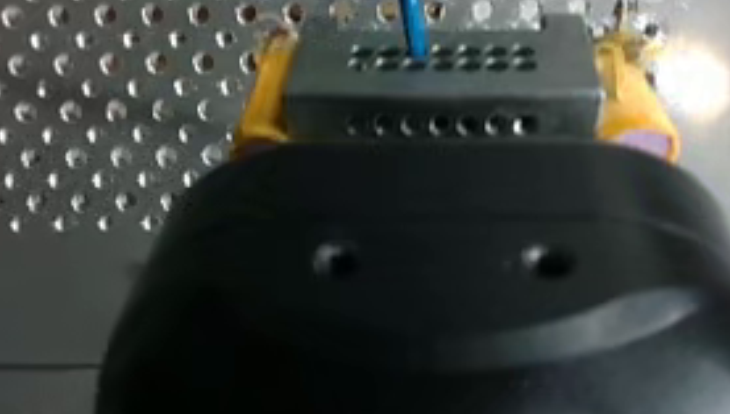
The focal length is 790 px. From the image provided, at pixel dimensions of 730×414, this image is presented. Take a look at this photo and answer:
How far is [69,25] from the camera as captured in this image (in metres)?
0.35

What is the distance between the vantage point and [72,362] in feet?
1.26

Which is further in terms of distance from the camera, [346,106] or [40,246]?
[40,246]

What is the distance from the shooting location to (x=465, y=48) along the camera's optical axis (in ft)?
0.41

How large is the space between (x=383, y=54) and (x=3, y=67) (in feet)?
0.91

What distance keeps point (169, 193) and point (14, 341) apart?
0.345 feet

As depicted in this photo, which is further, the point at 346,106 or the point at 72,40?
the point at 72,40

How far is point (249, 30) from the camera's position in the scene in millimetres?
341

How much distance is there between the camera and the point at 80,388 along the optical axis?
1.271 ft

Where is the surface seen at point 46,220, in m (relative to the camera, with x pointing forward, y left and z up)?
(0.369, 0.144, -0.006)

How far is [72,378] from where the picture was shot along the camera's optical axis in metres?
0.39

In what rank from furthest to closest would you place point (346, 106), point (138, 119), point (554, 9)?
point (138, 119) > point (554, 9) > point (346, 106)

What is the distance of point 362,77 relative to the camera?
12.2 cm

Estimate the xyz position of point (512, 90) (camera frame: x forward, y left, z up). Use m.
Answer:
(0.116, -0.022, 0.017)

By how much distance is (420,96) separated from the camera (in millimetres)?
117

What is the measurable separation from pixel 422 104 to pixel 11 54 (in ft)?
0.95

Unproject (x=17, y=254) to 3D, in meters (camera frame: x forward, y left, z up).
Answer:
(0.373, 0.159, -0.022)

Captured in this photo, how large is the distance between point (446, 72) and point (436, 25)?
223 millimetres

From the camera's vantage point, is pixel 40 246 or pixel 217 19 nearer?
pixel 217 19

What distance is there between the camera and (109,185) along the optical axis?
363 mm

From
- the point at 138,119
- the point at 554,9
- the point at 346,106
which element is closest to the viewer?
the point at 346,106

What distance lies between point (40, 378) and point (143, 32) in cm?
17.2

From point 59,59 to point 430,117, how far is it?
0.906 feet
